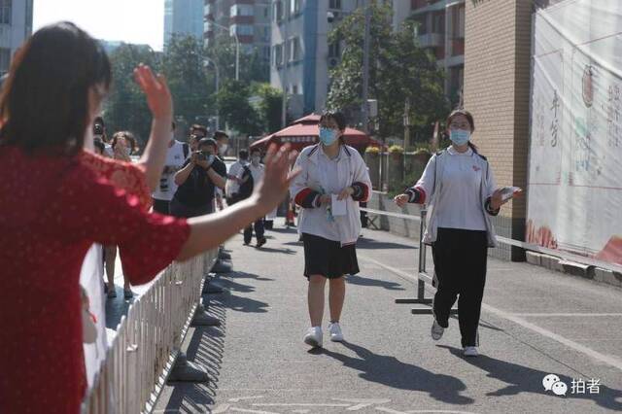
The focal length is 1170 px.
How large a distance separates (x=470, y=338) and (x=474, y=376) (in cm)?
79

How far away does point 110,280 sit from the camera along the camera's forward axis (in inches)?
464

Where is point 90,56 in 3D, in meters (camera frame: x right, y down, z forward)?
(-0.55, -0.37, 2.91)

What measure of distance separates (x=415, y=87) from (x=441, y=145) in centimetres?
1743

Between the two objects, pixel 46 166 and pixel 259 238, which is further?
pixel 259 238

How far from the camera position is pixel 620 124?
14.1 metres

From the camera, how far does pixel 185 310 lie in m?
8.71

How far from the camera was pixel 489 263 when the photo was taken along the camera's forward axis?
17250mm

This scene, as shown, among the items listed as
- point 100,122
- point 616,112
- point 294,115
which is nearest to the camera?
point 100,122

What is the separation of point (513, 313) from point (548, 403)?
439 cm

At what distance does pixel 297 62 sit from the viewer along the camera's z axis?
7712 cm

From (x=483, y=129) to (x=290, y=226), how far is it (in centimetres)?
969

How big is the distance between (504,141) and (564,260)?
3.13 metres

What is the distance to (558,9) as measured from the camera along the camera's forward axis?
1652cm

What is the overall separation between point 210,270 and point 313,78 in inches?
2409

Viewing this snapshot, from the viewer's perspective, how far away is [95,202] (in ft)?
9.04

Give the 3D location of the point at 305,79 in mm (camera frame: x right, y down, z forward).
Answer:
(-344, -8215, 75375)

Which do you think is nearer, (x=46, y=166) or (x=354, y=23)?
(x=46, y=166)

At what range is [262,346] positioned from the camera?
9031 millimetres

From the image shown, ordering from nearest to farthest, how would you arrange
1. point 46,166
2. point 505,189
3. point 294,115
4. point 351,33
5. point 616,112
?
1. point 46,166
2. point 505,189
3. point 616,112
4. point 351,33
5. point 294,115

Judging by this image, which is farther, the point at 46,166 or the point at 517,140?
the point at 517,140

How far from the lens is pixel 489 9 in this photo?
19.1 metres

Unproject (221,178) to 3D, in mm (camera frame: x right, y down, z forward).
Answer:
(-965, -308, 12594)
